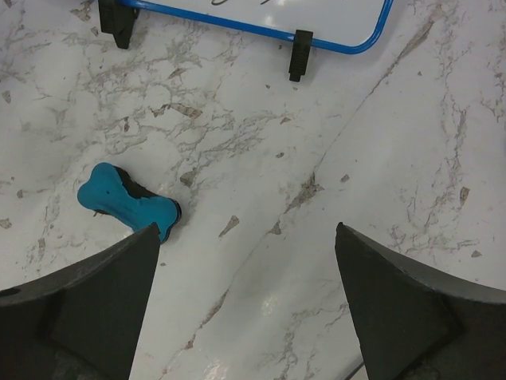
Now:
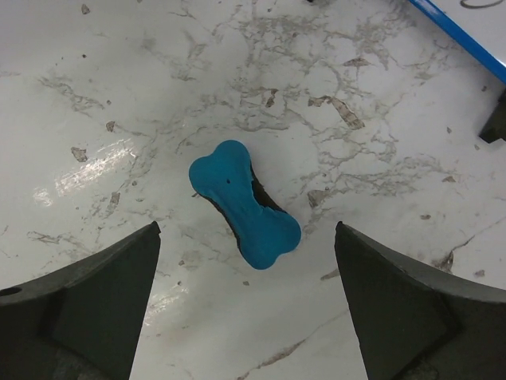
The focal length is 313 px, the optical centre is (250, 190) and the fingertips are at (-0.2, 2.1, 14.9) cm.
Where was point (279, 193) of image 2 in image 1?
[160, 187]
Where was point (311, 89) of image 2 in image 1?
[152, 105]
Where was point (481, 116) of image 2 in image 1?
[286, 66]
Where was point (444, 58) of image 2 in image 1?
[240, 41]
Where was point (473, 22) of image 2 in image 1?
[229, 11]
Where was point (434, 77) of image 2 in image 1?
[239, 56]
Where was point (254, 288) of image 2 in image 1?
[171, 264]
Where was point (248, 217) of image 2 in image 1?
[132, 211]
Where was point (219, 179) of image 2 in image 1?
[101, 193]
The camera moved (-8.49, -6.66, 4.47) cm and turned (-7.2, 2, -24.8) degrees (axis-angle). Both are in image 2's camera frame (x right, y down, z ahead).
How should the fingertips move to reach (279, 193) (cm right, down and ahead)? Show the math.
Same point in image 1: (160, 187)
Lens distortion: small
Without the rotation = (160, 187) rotated by (7.2, -2, 24.8) degrees = (165, 107)
Shift in x = 165 − 279 = -114 px
Pixels from centre = 165 − 250 = -85 px
Depth = (focal length × move right − pixels from centre × move ahead) ÷ shift = (313 × (-8.49) − (-85) × 4.47) ÷ (-114) = (-2657.37 − (-379.95)) ÷ (-114) = -2277.42 ÷ (-114) = 20.0 cm
Right of the camera = (x − centre x) × depth ÷ focal length = (279 − 250) × 20.0 ÷ 313 = 1.9 cm
Down from the camera = (y − centre y) × depth ÷ focal length = (193 − 190) × 20.0 ÷ 313 = 0.2 cm
Offset = (right, down, depth) − fingertips = (1.9, 0.2, 20.0) − (-0.2, 2.1, 14.9) = (2.1, -1.9, 5.1) cm
Is that point where the fingertips would close? no
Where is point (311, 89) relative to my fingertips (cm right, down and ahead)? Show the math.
Same point in image 1: (152, 105)
Lens distortion: small
Without the rotation = (152, 105) rotated by (7.2, -2, 24.8) degrees = (191, 23)
Shift in x = 191 − 311 = -120 px
Pixels from centre = 191 − 250 = -59 px
Depth = (focal length × move right − pixels from centre × move ahead) ÷ shift = (313 × (-8.49) − (-59) × 4.47) ÷ (-120) = (-2657.37 − (-263.73)) ÷ (-120) = -2393.64 ÷ (-120) = 19.9 cm
Right of the camera = (x − centre x) × depth ÷ focal length = (311 − 250) × 19.9 ÷ 313 = 3.9 cm
Down from the camera = (y − centre y) × depth ÷ focal length = (89 − 190) × 19.9 ÷ 313 = -6.4 cm
Offset = (right, down, depth) − fingertips = (3.9, -6.4, 19.9) − (-0.2, 2.1, 14.9) = (4.1, -8.5, 5.0) cm
Is that point where the fingertips would close? no
